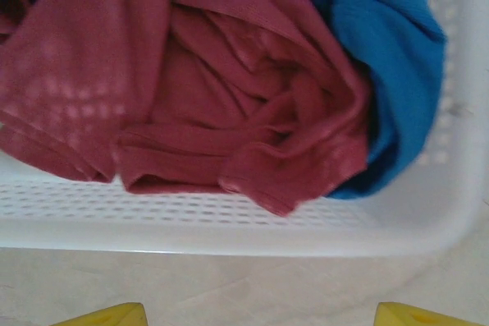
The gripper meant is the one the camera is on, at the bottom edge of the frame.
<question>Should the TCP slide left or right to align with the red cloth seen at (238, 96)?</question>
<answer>left</answer>
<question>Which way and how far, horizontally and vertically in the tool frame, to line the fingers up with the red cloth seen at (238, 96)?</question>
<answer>left by 0.015 meters, up by 0.036 meters</answer>
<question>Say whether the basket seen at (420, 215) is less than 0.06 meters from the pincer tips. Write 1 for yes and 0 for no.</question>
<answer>0</answer>
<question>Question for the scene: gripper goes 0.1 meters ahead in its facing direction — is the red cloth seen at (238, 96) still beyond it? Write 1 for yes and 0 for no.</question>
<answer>1</answer>
